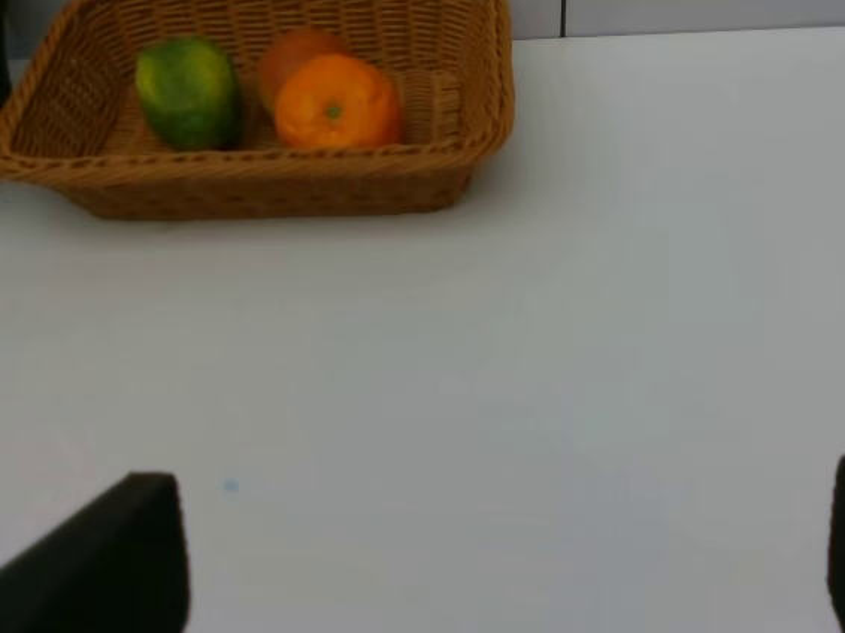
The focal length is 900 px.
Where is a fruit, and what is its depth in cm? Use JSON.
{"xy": [187, 87], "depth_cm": 53.9}
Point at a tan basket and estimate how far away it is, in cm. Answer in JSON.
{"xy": [78, 139], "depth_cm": 57.4}
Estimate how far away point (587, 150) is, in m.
0.592
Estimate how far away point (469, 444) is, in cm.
43.7
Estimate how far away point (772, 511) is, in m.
0.404
